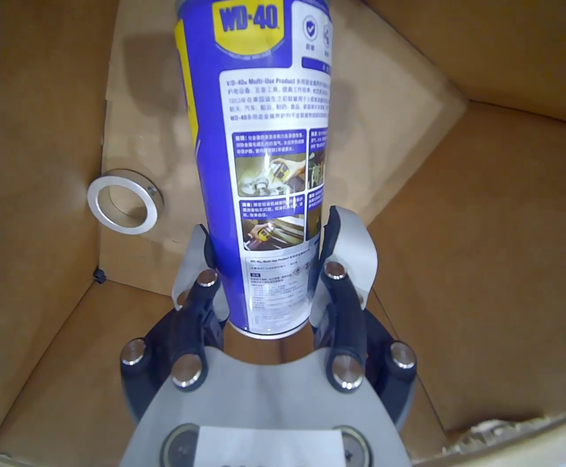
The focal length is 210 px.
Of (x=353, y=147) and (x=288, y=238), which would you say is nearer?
(x=288, y=238)

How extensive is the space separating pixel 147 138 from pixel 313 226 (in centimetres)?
12.7

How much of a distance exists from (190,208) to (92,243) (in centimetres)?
9.3

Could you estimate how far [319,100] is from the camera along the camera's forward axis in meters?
0.07

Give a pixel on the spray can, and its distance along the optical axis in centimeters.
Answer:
[261, 132], 6.9 centimeters

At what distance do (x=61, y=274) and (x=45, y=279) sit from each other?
1.8 cm

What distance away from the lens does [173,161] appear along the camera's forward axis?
150 millimetres

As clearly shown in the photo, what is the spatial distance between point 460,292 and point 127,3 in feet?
0.78

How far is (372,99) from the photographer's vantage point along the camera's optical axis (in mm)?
132

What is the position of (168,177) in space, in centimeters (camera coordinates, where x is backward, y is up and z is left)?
(-15.7, 3.6, 7.7)

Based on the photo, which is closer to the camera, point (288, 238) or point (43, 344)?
point (288, 238)

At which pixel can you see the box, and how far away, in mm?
[442,221], 131 mm

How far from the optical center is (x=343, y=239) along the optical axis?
9.3 centimetres

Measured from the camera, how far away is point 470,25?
0.07 m

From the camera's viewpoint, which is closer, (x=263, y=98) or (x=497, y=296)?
(x=263, y=98)

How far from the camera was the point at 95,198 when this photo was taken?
150 millimetres

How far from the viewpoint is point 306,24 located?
0.06 m

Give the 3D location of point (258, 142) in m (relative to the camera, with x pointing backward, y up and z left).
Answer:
(-0.070, 0.028, 0.005)

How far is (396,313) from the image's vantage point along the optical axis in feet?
0.46
